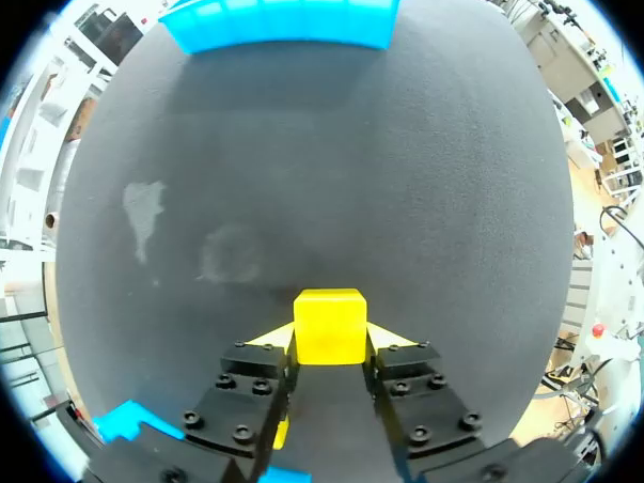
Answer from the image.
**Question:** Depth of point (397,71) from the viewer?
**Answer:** 142 millimetres or so.

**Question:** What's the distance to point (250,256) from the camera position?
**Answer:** Depth: 139 millimetres.

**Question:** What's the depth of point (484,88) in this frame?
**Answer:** Estimated at 139 millimetres.

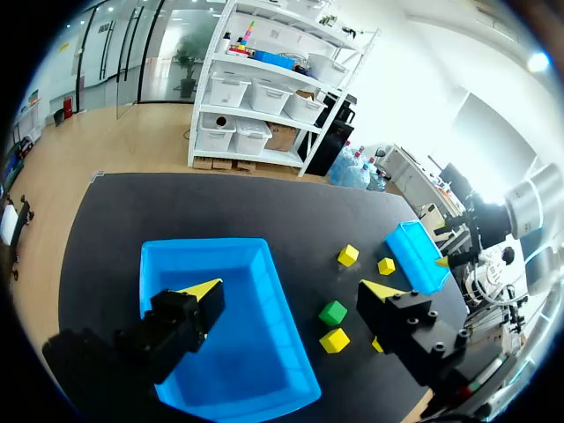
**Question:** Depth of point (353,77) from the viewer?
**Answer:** 1206 millimetres or so.

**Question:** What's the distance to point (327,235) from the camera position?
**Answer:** Depth: 415 millimetres.

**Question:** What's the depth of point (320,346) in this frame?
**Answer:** Estimated at 239 millimetres.

